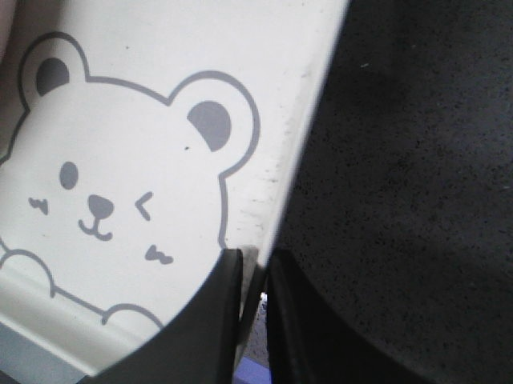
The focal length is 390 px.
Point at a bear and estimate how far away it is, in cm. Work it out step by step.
Position in the image: (116, 167)
Edges: (87, 310), (143, 85)
Size in pixels = √((143 - 87)² + (310 - 85)²) = 232 px
Physical size ≈ 8.2 cm
Depth = focal length · physical size / size in pixels = 390 · 8.2 / 232 = 13.8 cm
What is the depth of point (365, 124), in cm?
25.5
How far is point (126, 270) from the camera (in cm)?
13.6
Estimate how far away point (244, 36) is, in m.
0.122
